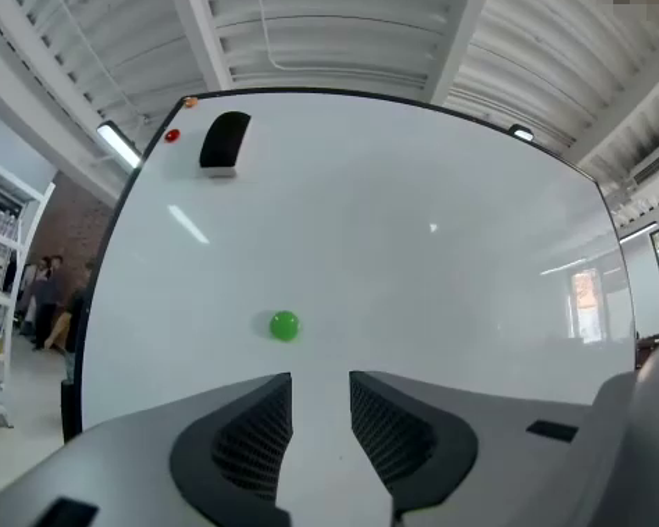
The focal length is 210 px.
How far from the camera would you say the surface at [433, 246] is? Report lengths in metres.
0.245m

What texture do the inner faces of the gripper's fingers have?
They have a dark, ridged, grid-like texture.

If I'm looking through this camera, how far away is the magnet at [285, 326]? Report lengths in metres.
0.201m

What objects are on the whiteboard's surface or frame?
A black eraser and green, red and orange round pieces.

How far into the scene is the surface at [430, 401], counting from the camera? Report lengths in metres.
0.066m

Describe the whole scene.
A gripper with two dark fingers is facing a large whiteboard with a black frame. A few small round coloured pieces and a black eraser are on the board. Behind it are a white beamed ceiling, a brick wall and some people off to the left.

